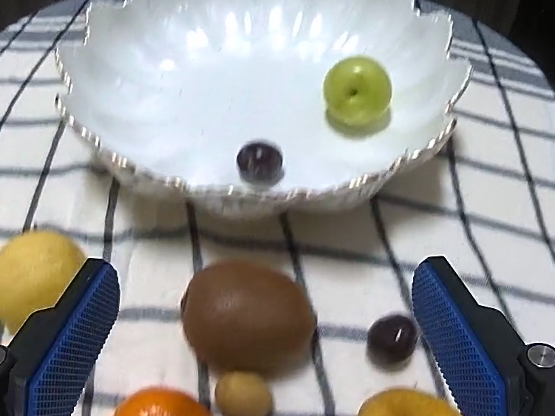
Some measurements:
If the green fruit at (356,89) had been mistakenly moved to exactly where the kiwi is, which way would it need to go back in the image, left or right? Answer: Right
Suppose the robot picks up the small tan fruit at (244,397), then the lemon. Which way does its hand move between the picks, right or left? Answer: Left
Claim one: the green fruit at (356,89) is bigger than the small tan fruit at (244,397). Claim two: the small tan fruit at (244,397) is bigger than the green fruit at (356,89). Which claim is true, claim two or claim one? Answer: Claim one
Copying the photo's arrangement of the dark grape at (259,159) and the lemon onto a shelf, which side would the lemon occupy, left or right? Answer: Left
Moving a pointer leftward across the image, is the kiwi reached after the green fruit at (356,89)? Answer: Yes
A case fits the green fruit at (356,89) snugly. Would there be room to spare if the small tan fruit at (244,397) were put in it instead? Answer: Yes
